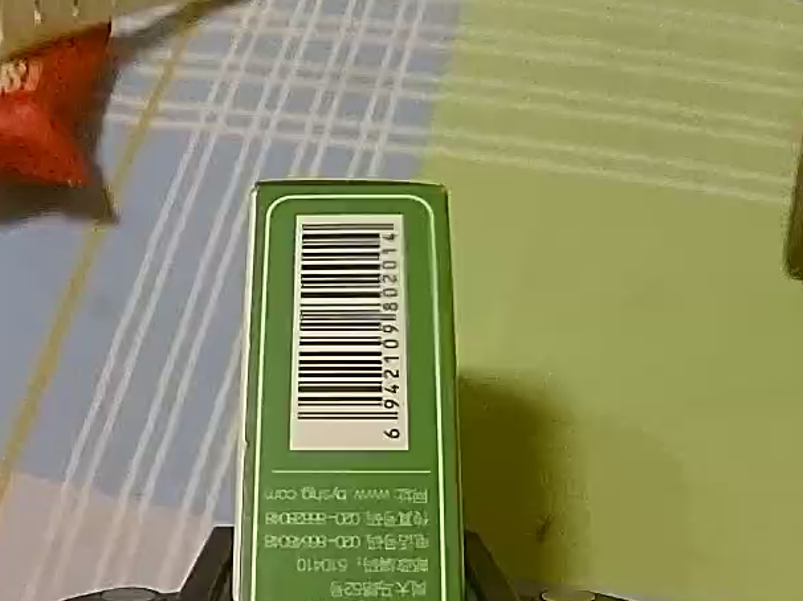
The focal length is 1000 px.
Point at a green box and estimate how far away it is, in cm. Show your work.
Pixel: (346, 461)
Edge pixels: (239, 505), (460, 505)
Size in the image = 460 − 239 = 221 px
True size ≈ 2.7 cm
Depth = focal length × true size / size in the image = 1000 × 2.7 / 221 = 12.2 cm
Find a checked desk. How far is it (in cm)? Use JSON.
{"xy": [611, 62], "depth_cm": 24.8}
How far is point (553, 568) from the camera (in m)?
0.193
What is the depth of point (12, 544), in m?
0.210
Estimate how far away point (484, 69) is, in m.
0.252
